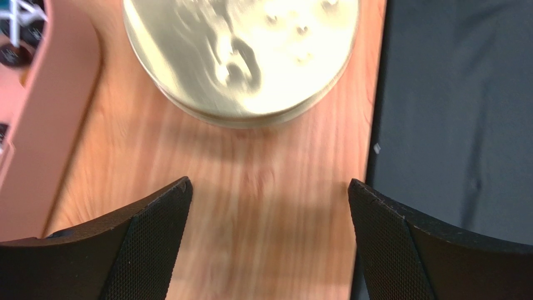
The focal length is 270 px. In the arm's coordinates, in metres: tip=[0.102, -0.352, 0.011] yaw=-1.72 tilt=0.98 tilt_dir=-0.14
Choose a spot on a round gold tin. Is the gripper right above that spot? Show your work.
Round gold tin: at (241, 56)
Spot straight below the gripper: (269, 186)
Offset right in the picture: about -0.009 m
Offset up in the picture: about 0.045 m
Picture right, in the arm's axes = (cos(yaw), sin(yaw)) = (cos(-1.72), sin(-1.72)) = (-0.149, -0.989)
Picture up, in the arm's axes = (-sin(yaw), cos(yaw)) = (0.989, -0.149)
Move = offset right * picture right + offset up * picture up = -0.009 * (-0.149, -0.989) + 0.045 * (0.989, -0.149) = (0.046, 0.002) m
Goal = tip + move = (0.102, -0.352) + (0.046, 0.002) = (0.148, -0.350) m
Distance to move = sqrt(0.046^2 + 0.002^2) = 0.046 m
Lined up (within 0.02 m)? 0.046 >= 0.02, so no
